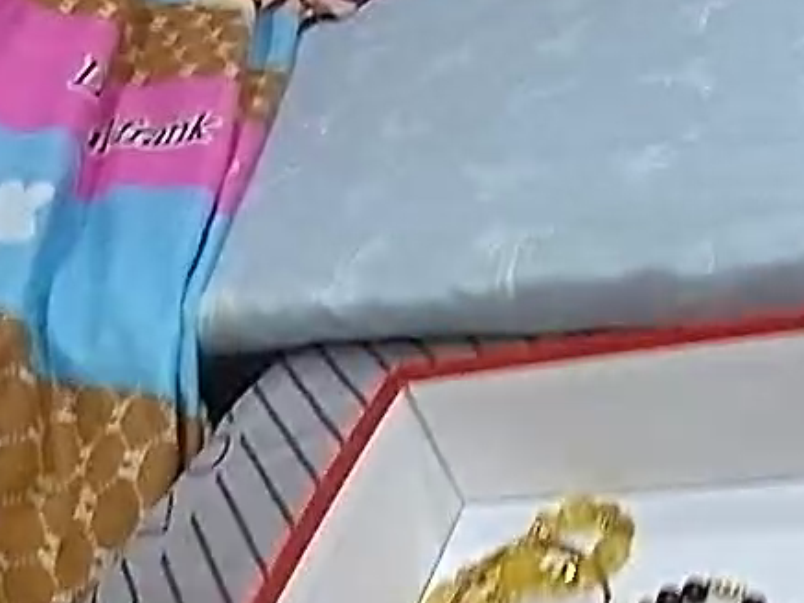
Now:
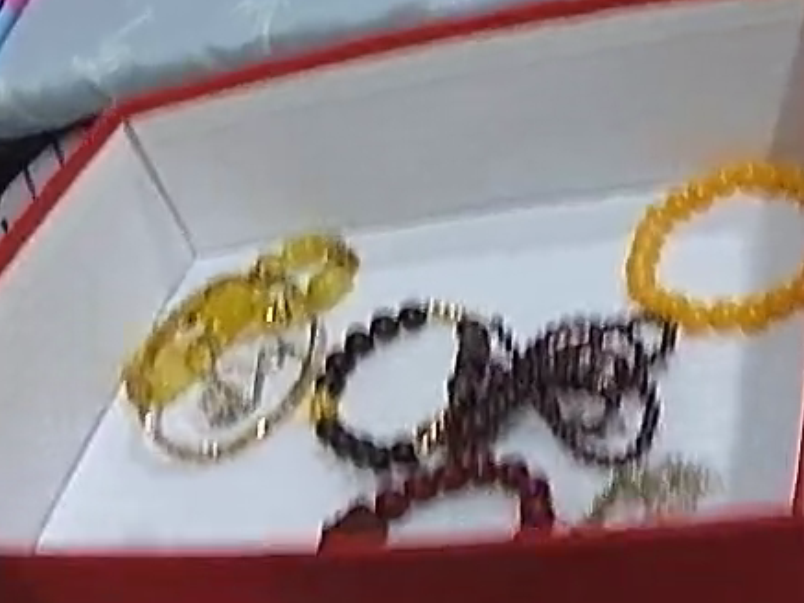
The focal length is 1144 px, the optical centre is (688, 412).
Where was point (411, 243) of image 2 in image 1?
[681, 510]
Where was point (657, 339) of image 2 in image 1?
out of view
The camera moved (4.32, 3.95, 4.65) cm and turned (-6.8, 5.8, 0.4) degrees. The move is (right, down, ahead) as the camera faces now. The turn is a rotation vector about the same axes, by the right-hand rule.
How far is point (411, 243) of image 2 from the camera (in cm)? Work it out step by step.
Same point in image 1: (681, 510)
Lens distortion: too large to triangulate
Estimated depth ~ 34.0 cm
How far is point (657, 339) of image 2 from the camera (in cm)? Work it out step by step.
Same point in image 1: out of view, so can't triangulate
Estimated depth ~ 28.3 cm
